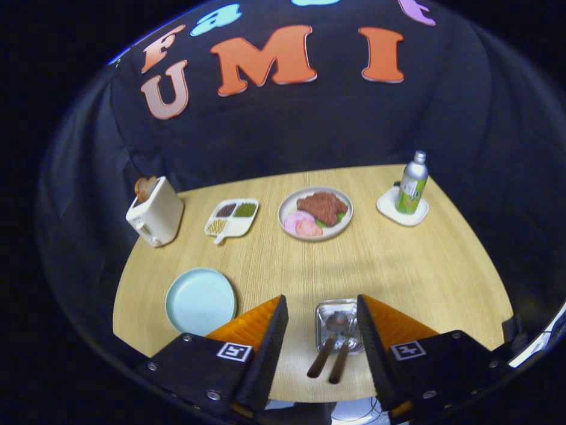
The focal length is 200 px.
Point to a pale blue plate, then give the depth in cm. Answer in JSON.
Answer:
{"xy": [200, 301], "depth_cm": 40.8}

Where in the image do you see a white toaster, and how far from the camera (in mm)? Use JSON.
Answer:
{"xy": [155, 211], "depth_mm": 548}

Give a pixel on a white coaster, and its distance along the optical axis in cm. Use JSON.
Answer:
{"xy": [412, 219], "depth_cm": 43.7}

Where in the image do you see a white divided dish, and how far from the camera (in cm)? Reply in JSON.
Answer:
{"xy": [232, 218], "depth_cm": 62.9}

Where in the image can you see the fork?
(344, 356)

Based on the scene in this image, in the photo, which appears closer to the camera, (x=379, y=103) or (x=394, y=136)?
(x=379, y=103)

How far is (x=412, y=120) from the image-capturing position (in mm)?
523

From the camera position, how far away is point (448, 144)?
21.37 inches

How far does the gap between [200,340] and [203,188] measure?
2.986 feet

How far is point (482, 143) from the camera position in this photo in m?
0.461

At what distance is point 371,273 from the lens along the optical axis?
369 mm

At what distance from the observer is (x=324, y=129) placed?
632 mm

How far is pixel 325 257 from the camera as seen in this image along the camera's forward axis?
43.6 centimetres

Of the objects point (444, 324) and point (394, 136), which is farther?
point (394, 136)

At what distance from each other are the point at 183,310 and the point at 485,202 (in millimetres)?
1111

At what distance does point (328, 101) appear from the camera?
1.795 feet

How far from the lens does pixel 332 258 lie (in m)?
0.426

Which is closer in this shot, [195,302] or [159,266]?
[195,302]

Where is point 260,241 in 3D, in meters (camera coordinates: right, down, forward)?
(-0.063, 0.089, 0.533)

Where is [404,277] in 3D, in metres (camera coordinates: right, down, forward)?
(0.247, 0.156, 0.334)

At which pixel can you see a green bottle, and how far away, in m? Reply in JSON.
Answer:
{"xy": [412, 183], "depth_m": 0.369}

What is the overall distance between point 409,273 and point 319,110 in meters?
0.621

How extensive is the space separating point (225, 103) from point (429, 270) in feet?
2.783
